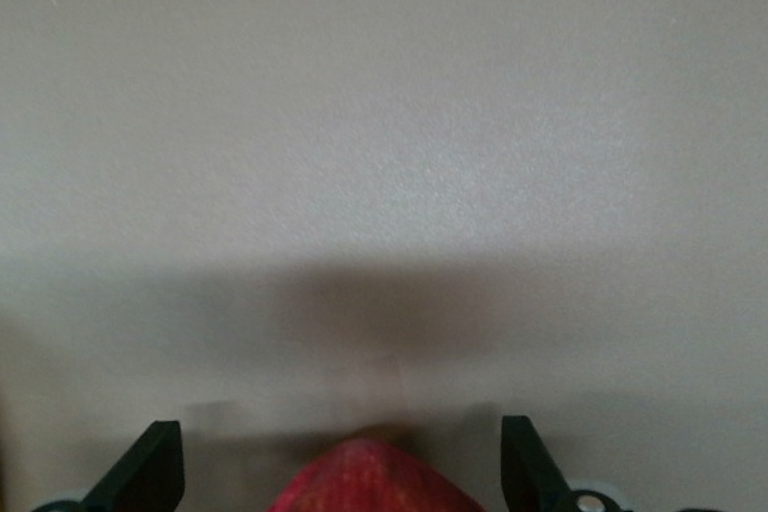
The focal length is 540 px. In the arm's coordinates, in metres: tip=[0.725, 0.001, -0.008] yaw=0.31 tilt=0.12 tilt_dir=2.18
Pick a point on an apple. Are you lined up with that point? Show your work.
Apple: pixel (371, 502)
Spot straight below the gripper: (345, 430)
Error right in the image: about 0.009 m
Error up in the image: about -0.005 m
Image right, in the arm's axes = (cos(yaw), sin(yaw)) = (cos(0.31), sin(0.31)) = (0.952, 0.305)
Image up, in the arm's axes = (-sin(yaw), cos(yaw)) = (-0.305, 0.952)
Move = error right * image right + error up * image up = 0.009 * (0.952, 0.305) + (-0.005) * (-0.305, 0.952) = (0.010, -0.002) m
New position = tip + move = (0.725, 0.001) + (0.010, -0.002) = (0.735, -0.001) m
Distance to move = sqrt(0.010^2 + (-0.002)^2) = 0.010 m
Lined up (within 0.02 m)? 0.010 < 0.02, so yes
